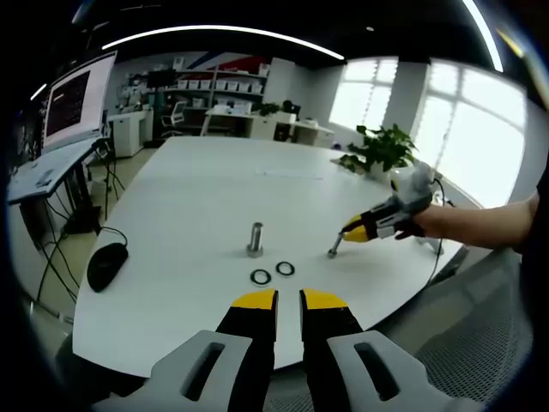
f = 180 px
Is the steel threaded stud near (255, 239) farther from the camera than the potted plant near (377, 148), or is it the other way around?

Farther: the potted plant

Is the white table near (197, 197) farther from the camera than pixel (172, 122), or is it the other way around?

Farther: pixel (172, 122)

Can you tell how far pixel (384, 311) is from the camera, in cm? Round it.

Approximately 26 centimetres.

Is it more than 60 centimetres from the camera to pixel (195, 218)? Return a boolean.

false

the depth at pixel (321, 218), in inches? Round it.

The depth is 19 inches.

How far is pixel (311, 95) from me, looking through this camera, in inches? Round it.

Looks like 192 inches.

